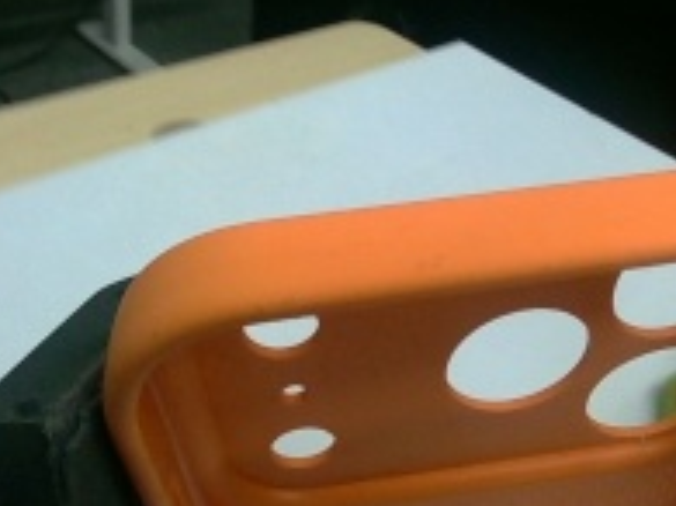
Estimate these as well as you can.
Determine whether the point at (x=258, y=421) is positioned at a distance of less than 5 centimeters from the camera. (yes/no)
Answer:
No.
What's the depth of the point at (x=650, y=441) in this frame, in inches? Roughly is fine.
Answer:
It's roughly 3 inches from the lens.
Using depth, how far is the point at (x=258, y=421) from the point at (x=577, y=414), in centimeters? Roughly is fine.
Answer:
Roughly 4 centimeters.
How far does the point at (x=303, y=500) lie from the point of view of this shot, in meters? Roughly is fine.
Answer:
Roughly 0.09 meters from the viewpoint.
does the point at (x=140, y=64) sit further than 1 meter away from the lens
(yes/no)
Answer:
Yes.
